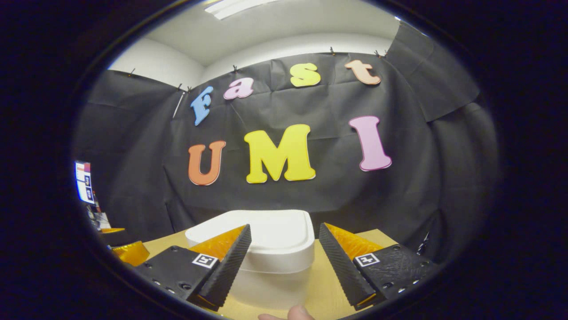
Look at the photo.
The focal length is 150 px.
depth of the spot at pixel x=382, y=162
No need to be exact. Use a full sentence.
The spot at pixel x=382, y=162 has a depth from the camera of 535 mm.

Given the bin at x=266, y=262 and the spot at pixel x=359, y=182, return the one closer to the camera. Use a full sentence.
In the depth comparison of the bin at x=266, y=262 and the spot at pixel x=359, y=182, the closer one is the bin at x=266, y=262.

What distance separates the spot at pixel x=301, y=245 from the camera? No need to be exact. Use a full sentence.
Seen from the camera, the spot at pixel x=301, y=245 lies at a depth of 147 mm.

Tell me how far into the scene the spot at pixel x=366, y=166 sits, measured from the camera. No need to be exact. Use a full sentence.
From the look of it, the spot at pixel x=366, y=166 is 558 mm from the camera.

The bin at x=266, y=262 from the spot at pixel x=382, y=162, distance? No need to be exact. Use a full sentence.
In the real scene, the bin at x=266, y=262 and the spot at pixel x=382, y=162 are separated by 633 mm, point to point.

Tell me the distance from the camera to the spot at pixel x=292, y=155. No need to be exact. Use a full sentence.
The camera is separated from the spot at pixel x=292, y=155 by 676 mm.

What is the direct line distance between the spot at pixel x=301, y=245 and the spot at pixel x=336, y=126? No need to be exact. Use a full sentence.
distance from the spot at pixel x=301, y=245 to the spot at pixel x=336, y=126 is roughly 624 mm

